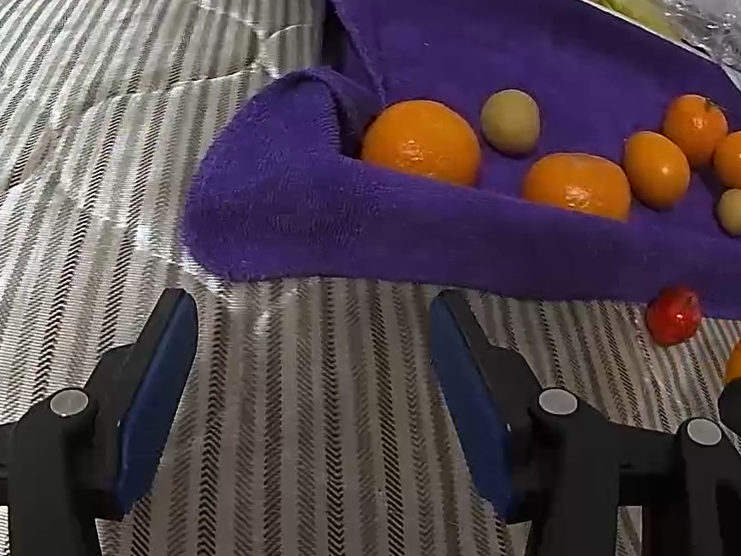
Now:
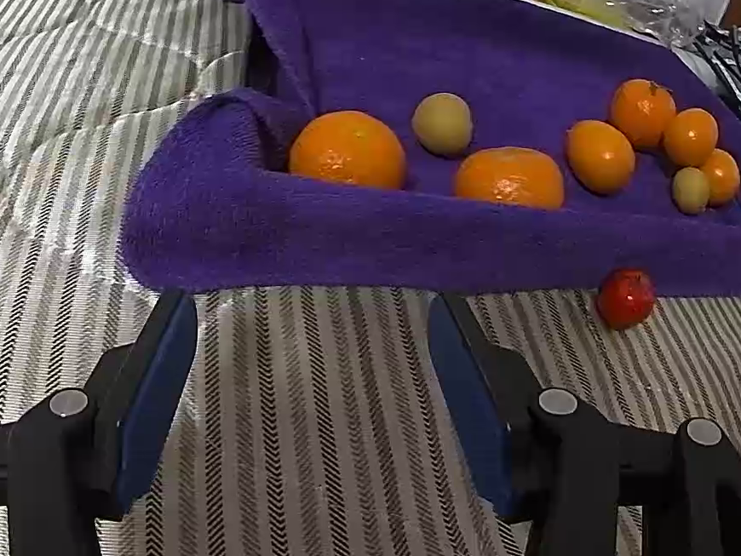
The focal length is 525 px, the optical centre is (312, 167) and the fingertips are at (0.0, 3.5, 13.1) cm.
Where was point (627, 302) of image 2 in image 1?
[677, 320]
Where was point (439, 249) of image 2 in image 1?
[509, 253]
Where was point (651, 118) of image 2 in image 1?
[704, 136]
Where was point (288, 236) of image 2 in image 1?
[361, 227]
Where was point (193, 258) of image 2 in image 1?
[262, 243]
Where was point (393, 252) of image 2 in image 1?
[466, 251]
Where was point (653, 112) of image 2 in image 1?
[706, 130]
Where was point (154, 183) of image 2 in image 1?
[226, 160]
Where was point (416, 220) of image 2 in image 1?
[491, 221]
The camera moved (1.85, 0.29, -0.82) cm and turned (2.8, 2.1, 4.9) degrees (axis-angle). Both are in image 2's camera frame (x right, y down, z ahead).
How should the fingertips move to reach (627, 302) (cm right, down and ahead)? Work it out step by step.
Match in image 1: (677, 320)
Lens distortion: too large to triangulate
Depth by eye ~ 16.9 cm
Right of the camera ~ 12.0 cm
Down from the camera ~ 5.2 cm
From the fingertips = (right, down, depth) - fingertips = (12.0, 5.2, 16.9) - (0.0, 3.5, 13.1) = (12.0, 1.7, 3.8) cm
Between the fingers? no
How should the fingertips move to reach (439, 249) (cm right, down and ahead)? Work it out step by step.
Match in image 1: (509, 253)
Lens distortion: too large to triangulate
Depth by eye ~ 16.7 cm
Right of the camera ~ 4.2 cm
Down from the camera ~ 2.7 cm
From the fingertips = (right, down, depth) - fingertips = (4.2, 2.7, 16.7) - (0.0, 3.5, 13.1) = (4.2, -0.8, 3.6) cm
Between the fingers? no
